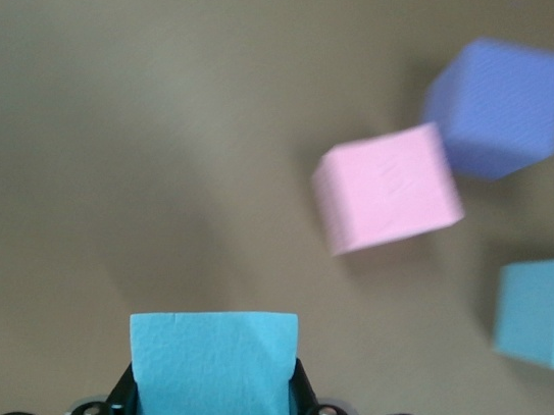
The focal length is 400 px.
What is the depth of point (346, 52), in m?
0.303
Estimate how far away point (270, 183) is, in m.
0.296
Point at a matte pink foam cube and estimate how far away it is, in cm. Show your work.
Pixel: (385, 189)
Edges: (371, 139), (399, 239)
Size in pixels = sqrt((399 - 371)**2 + (239 - 139)**2) = 104 px
Physical size ~ 6.2 cm
Depth = focal length * physical size / size in pixels = 400 * 6.2 / 104 = 23.8 cm
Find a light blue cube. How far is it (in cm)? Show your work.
Pixel: (530, 328)
Edges: (529, 262), (529, 361)
Size in pixels = 361 - 262 = 99 px
Physical size ~ 6.2 cm
Depth = focal length * physical size / size in pixels = 400 * 6.2 / 99 = 25.1 cm
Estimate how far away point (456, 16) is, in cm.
30.1
